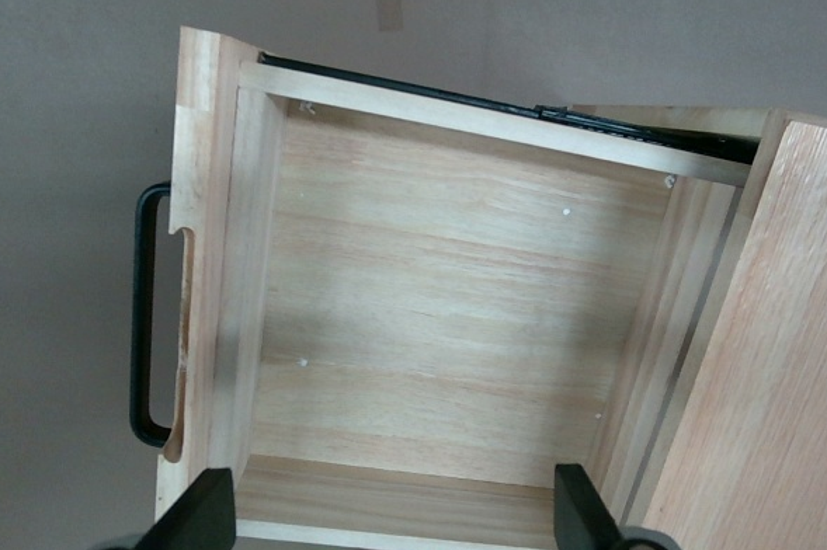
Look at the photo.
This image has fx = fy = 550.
* **fingertips to the casing at (778, 378):** 23.1 cm
* **the drawer at (442, 307) forward distance from tips along the gripper's pointing direction:** 23.1 cm
* **sideways move to the drawer at (442, 307):** right: 2.2 cm
